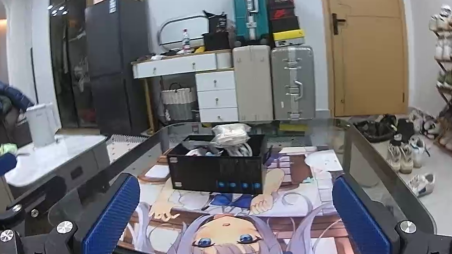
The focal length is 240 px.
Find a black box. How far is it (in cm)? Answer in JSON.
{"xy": [224, 173], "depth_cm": 41.6}
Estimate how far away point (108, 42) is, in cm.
210.0
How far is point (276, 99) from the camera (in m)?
1.95
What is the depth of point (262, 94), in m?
1.98
